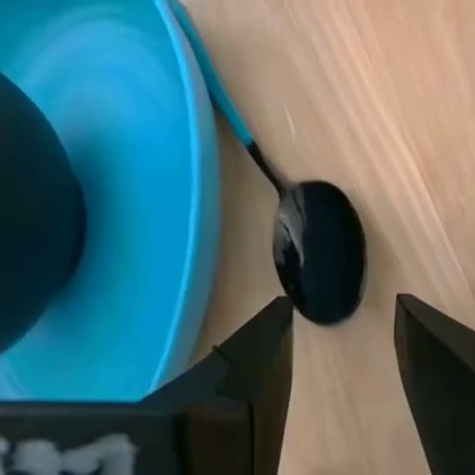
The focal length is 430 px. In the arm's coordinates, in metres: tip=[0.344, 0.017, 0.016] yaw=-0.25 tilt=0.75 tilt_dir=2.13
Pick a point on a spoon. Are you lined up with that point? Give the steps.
Spoon: at (318, 231)
Spot straight below the gripper: (382, 309)
Gap right in the picture ≈ -0.011 m
Gap up in the picture ≈ 0.022 m
Picture right, in the arm's axes = (cos(yaw), sin(yaw)) = (cos(-0.25), sin(-0.25)) = (0.969, -0.247)
Picture up, in the arm's axes = (-sin(yaw), cos(yaw)) = (0.247, 0.969)
Move = gap right × picture right + gap up × picture up = -0.011 × (0.969, -0.247) + 0.022 × (0.247, 0.969) = (-0.005, 0.024) m
New position = tip + move = (0.344, 0.017) + (-0.005, 0.024) = (0.339, 0.041) m
Distance to move = √((-0.005)² + 0.024²) = 0.025 m
Lined up (within 0.02 m)? 0.025 ≥ 0.02, so no
